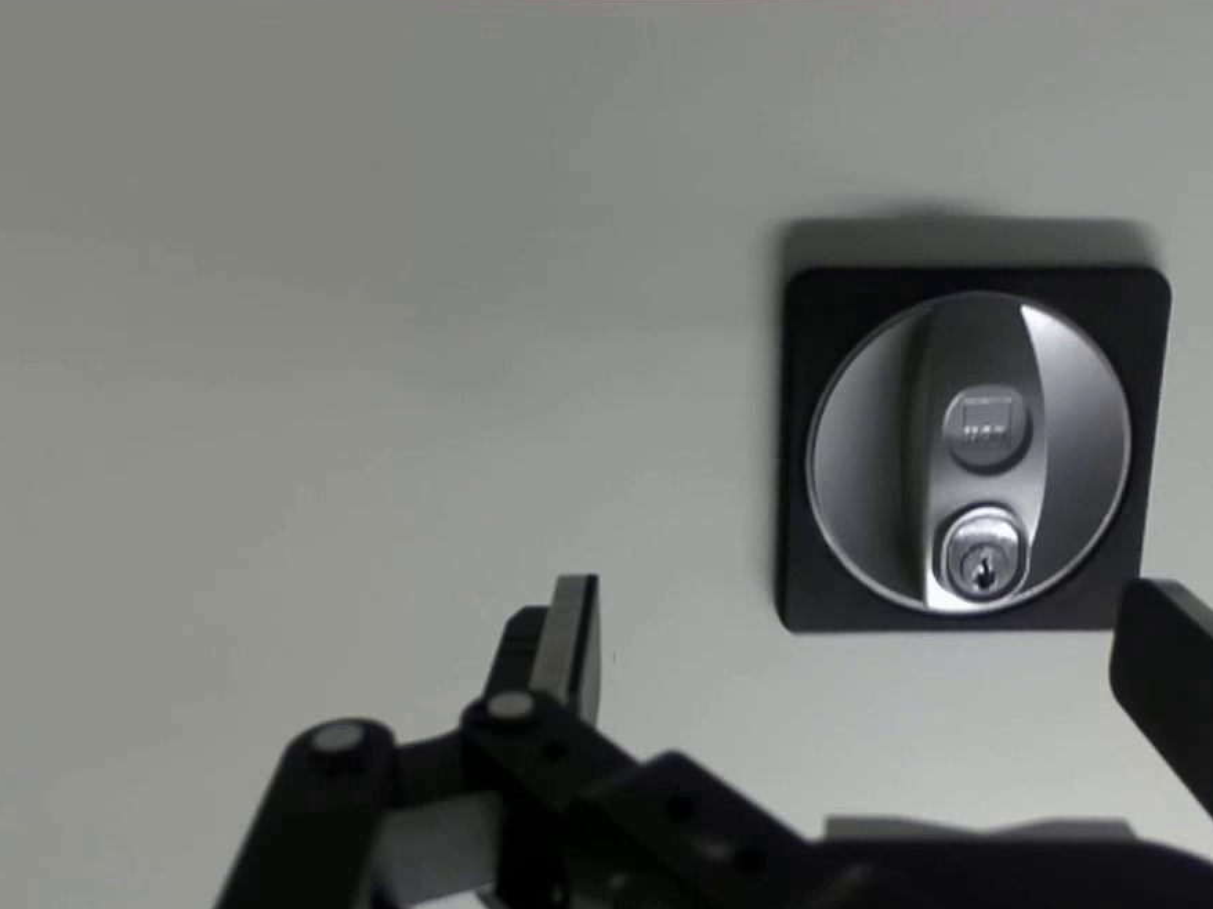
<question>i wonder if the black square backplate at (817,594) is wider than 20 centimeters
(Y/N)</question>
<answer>N</answer>
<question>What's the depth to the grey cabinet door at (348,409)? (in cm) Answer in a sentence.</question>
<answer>In this image, the depth of the grey cabinet door at (348,409) is roughly 21.6 centimeters.</answer>
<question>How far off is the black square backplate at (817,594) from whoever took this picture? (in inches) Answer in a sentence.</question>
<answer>The camera is separated from the black square backplate at (817,594) by 8.8 inches.</answer>
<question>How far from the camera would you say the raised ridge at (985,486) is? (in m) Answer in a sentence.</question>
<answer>Seen from the camera, the raised ridge at (985,486) lies at a depth of 0.208 meters.</answer>
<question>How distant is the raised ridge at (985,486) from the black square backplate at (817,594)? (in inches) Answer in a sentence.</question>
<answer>The black square backplate at (817,594) and the raised ridge at (985,486) sit about 1.8 inches from each other.</answer>
